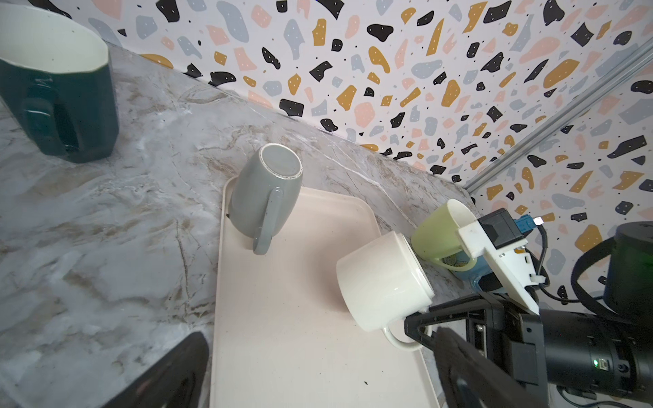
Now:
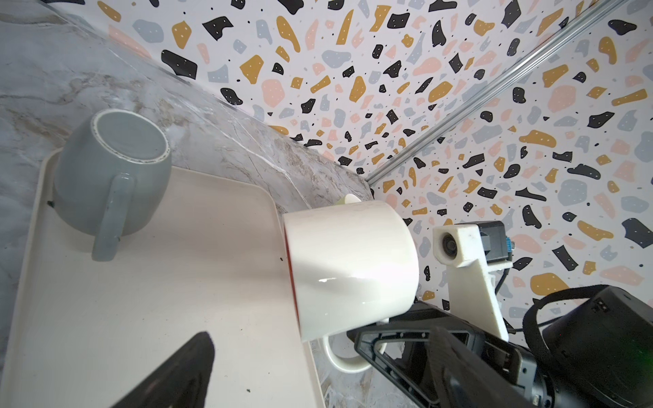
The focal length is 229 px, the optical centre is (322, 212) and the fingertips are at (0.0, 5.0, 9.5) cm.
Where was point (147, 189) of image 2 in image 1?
[287, 199]
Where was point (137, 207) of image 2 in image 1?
[281, 213]
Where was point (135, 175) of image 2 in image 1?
[283, 188]
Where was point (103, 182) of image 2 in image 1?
[264, 195]
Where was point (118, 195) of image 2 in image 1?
[273, 204]
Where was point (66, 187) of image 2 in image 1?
[240, 202]
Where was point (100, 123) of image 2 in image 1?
[263, 154]
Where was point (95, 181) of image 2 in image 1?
[260, 194]
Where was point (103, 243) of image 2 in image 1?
[263, 240]
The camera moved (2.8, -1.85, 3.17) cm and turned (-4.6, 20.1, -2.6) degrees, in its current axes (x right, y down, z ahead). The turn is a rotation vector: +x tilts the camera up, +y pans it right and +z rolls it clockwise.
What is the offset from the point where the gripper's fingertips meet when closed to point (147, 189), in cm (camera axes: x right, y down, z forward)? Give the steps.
Same point in image 1: (287, 199)
Lens distortion: small
Without the rotation = (287, 199) rotated by (4.6, -20.1, 2.6) degrees = (197, 174)
Shift in x = 197 - 147 = 50 px
Pixels from centre = 197 - 322 = -125 px
Depth = (focal length · move right - pixels from centre · move ahead) / shift = (229 · 2.8 - (-125) · 3.17) / 50 = (641.2 - (-396.25)) / 50 = 1037.45 / 50 = 20.7 cm
Right of the camera = (x - centre x) · depth / focal length = (147 - 322) · 20.7 / 229 = -15.8 cm
Down from the camera = (y - centre y) · depth / focal length = (189 - 212) · 20.7 / 229 = -2.1 cm
Offset = (right, down, depth) - fingertips = (-15.8, -2.1, 20.7) - (0.0, 5.0, 9.5) = (-15.8, -7.1, 11.2) cm
Between the fingers? no
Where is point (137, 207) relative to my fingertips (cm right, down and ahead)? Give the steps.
Same point in image 1: (281, 213)
Lens distortion: small
Without the rotation = (281, 213) rotated by (4.6, -20.1, 2.6) degrees = (189, 189)
Shift in x = 189 - 137 = 52 px
Pixels from centre = 189 - 322 = -133 px
Depth = (focal length · move right - pixels from centre · move ahead) / shift = (229 · 2.8 - (-133) · 3.17) / 52 = (641.2 - (-421.61)) / 52 = 1062.81 / 52 = 20.4 cm
Right of the camera = (x - centre x) · depth / focal length = (137 - 322) · 20.4 / 229 = -16.5 cm
Down from the camera = (y - centre y) · depth / focal length = (207 - 212) · 20.4 / 229 = -0.4 cm
Offset = (right, down, depth) - fingertips = (-16.5, -0.4, 20.4) - (0.0, 5.0, 9.5) = (-16.5, -5.4, 10.9) cm
Between the fingers? no
